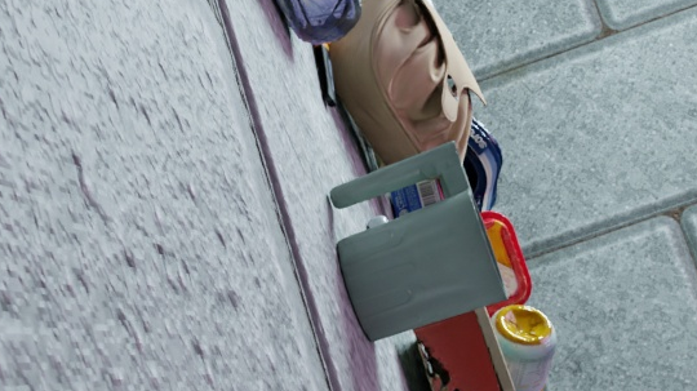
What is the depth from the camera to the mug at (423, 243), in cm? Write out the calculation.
Opposite edges: (383, 167), (437, 322)
True span parallel to the image plane ≈ 11.9 cm
Apparent span = √((437 - 383)² + (322 - 167)²) = 164 px
Focal length ≈ 1180 px
Depth = focal length · true span / apparent span = 1180 · 11.9 / 164 = 85.6 cm
